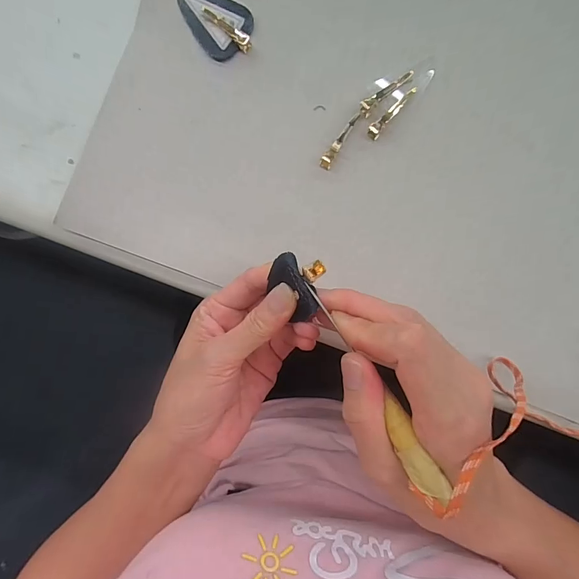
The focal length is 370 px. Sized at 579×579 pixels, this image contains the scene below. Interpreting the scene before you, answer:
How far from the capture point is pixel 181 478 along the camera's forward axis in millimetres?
236

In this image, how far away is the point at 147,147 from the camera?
0.891 ft

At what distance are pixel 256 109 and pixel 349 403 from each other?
0.215 meters

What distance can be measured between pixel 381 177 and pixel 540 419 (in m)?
0.197

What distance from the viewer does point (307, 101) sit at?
0.874ft

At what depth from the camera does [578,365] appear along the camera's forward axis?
0.247 metres

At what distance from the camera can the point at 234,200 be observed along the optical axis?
10.64 inches

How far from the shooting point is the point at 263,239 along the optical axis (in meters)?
0.267

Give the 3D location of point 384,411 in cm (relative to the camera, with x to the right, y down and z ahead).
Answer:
(4.5, 5.8, 17.5)

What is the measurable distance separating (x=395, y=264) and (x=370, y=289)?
0.082ft

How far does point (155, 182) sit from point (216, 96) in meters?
0.077

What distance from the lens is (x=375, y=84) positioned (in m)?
0.258

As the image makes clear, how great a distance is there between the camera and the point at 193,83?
0.891 feet

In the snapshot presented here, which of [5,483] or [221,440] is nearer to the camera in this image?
[221,440]

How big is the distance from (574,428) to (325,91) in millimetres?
287

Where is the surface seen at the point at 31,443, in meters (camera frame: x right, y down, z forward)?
(-0.971, 0.579, 1.394)

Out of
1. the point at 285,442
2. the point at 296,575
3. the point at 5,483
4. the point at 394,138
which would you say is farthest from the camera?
the point at 5,483

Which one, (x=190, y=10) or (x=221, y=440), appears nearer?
(x=221, y=440)

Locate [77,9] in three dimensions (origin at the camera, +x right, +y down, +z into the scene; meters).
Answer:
(-0.160, -0.212, 0.280)

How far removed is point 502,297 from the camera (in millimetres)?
252

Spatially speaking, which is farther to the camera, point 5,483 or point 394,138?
point 5,483

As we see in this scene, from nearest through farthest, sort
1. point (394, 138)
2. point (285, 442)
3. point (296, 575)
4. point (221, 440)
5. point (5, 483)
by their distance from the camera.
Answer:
point (296, 575), point (221, 440), point (394, 138), point (285, 442), point (5, 483)

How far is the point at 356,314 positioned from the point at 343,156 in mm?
128
